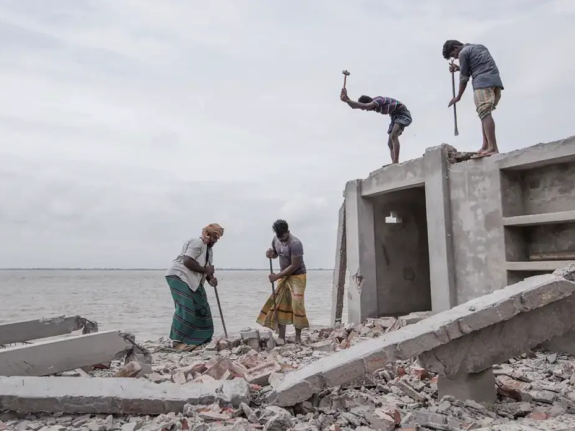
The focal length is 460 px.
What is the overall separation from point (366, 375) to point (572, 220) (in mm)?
3085

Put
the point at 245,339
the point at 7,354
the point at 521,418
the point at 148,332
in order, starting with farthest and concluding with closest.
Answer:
1. the point at 148,332
2. the point at 245,339
3. the point at 7,354
4. the point at 521,418

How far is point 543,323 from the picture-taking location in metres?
3.46

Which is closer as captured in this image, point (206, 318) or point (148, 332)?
point (206, 318)

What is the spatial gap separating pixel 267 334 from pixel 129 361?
190cm

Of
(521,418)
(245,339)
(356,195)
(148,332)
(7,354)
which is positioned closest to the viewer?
(521,418)

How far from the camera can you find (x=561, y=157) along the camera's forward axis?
4.91 meters

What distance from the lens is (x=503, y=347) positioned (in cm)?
335

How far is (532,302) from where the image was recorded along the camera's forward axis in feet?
10.7

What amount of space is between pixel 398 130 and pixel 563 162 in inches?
114

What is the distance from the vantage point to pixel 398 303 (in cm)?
801

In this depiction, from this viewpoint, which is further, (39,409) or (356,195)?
(356,195)

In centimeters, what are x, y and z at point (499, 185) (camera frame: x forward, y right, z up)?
(543, 250, 36)

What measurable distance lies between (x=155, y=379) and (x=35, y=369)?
3.45ft

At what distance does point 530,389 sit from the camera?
3.60m

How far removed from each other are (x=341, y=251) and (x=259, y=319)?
2642 millimetres

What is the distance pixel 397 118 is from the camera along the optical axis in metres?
7.68

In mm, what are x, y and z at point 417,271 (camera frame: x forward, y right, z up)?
(8272, 2333, -1001)

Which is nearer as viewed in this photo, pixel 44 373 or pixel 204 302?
pixel 44 373

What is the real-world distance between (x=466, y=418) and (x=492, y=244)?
3042mm

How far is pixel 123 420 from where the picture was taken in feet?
10.1

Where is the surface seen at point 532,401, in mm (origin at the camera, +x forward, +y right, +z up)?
(3354, 1787, -1359)

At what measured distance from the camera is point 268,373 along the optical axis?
12.7ft
